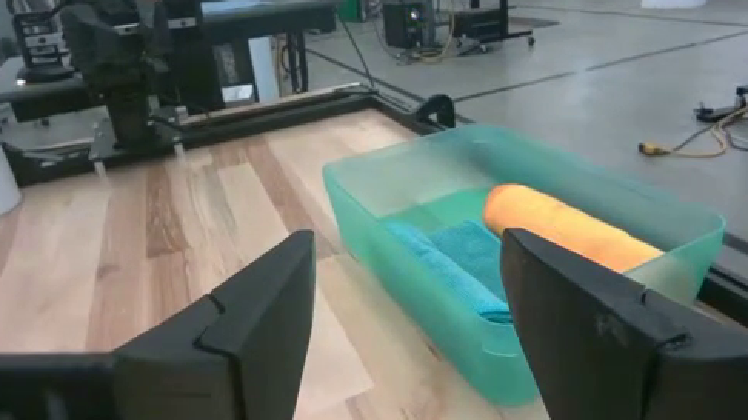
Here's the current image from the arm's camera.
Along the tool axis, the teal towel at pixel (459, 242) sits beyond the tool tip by 0.288 m.
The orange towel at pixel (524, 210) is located 0.321 m from the end effector's fingertips.
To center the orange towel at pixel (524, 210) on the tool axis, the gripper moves 0.122 m to the right and 0.124 m down.
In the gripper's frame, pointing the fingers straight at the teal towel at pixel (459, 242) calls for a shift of 0.075 m to the right and 0.164 m down.
